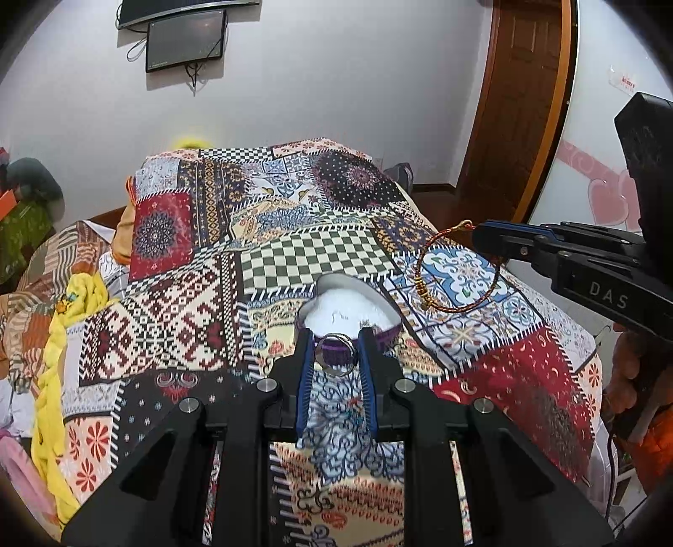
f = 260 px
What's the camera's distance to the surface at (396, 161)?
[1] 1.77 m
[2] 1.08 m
[1] 1.77 m
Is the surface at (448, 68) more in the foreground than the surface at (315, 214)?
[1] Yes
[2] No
[2] No
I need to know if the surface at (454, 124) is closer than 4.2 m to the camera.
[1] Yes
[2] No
[1] Yes
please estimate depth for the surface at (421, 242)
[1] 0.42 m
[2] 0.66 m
[1] 0.42 m
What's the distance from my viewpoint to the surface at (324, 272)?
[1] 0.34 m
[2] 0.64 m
[1] 0.34 m
